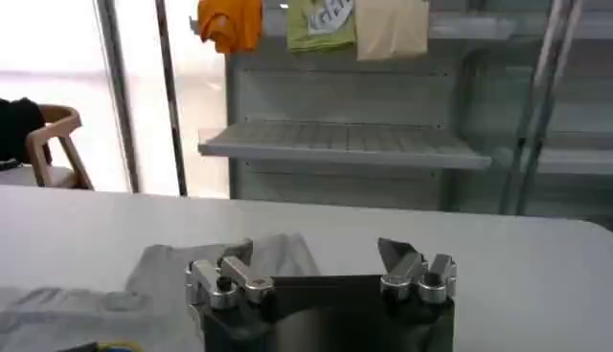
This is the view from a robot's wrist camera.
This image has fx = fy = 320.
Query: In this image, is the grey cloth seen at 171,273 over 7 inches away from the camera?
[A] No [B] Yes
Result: [B]
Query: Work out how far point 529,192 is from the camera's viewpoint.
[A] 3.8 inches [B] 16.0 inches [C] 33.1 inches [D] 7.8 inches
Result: [C]
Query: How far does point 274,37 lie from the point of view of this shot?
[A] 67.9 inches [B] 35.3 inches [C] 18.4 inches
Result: [B]
